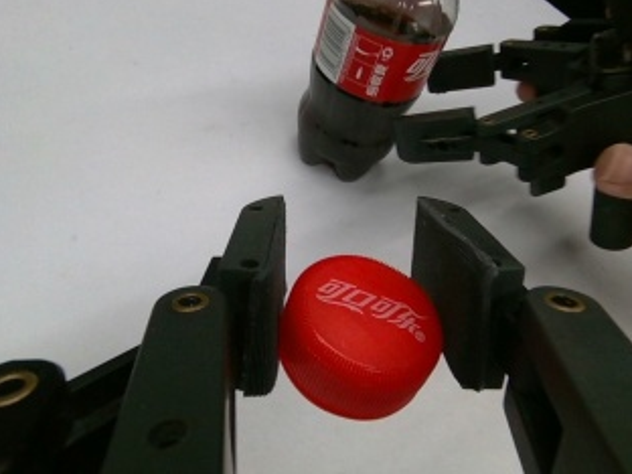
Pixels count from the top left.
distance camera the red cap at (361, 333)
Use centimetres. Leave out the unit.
8.4
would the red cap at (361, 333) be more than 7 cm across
nope
